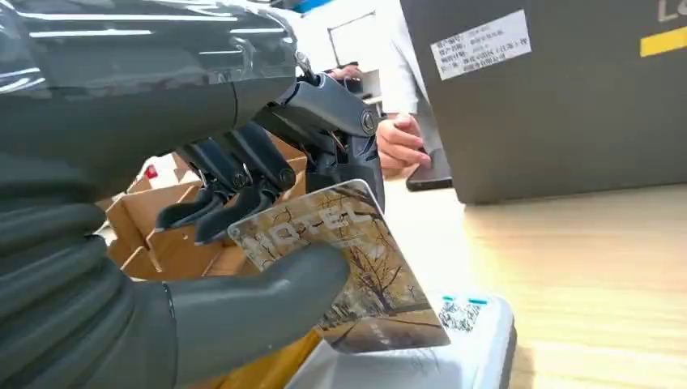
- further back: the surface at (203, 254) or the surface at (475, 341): the surface at (203, 254)
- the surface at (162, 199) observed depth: 273 millimeters
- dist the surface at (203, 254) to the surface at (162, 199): 67 millimeters
